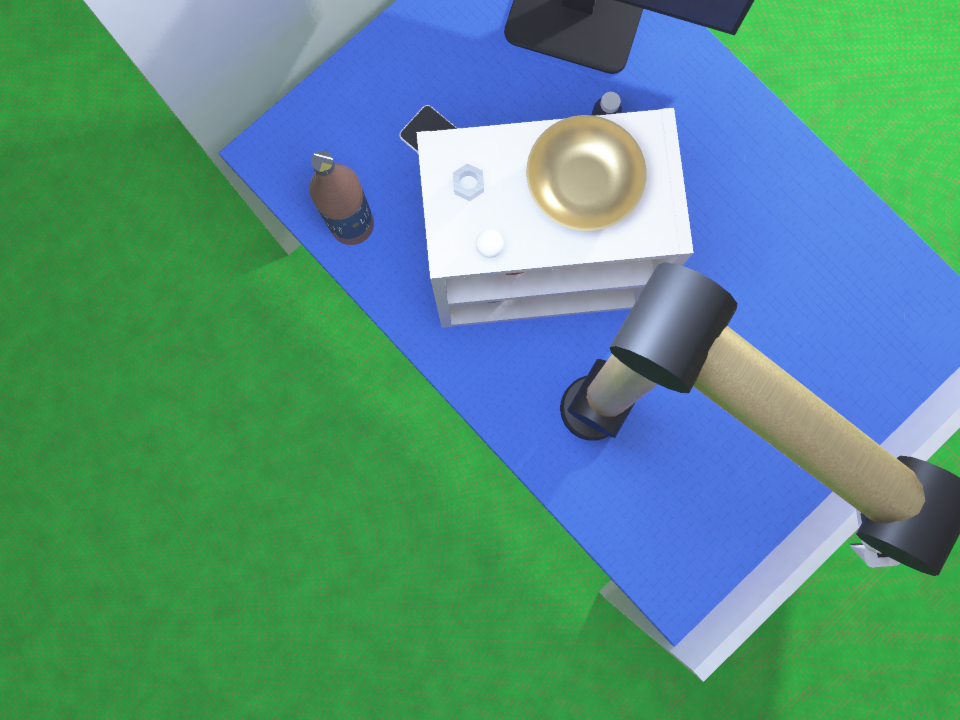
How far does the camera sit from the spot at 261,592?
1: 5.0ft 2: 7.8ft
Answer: 2: 7.8ft
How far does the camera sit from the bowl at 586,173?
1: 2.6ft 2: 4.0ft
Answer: 2: 4.0ft
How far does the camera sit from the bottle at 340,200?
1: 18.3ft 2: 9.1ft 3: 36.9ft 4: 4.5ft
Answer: 4: 4.5ft
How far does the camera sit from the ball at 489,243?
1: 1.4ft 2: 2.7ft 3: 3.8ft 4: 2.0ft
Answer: 3: 3.8ft
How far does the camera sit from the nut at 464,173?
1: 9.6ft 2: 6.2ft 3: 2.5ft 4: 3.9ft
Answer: 4: 3.9ft
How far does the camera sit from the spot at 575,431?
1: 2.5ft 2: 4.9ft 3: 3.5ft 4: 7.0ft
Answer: 2: 4.9ft
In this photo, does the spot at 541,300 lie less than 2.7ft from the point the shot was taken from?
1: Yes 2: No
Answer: 2: No
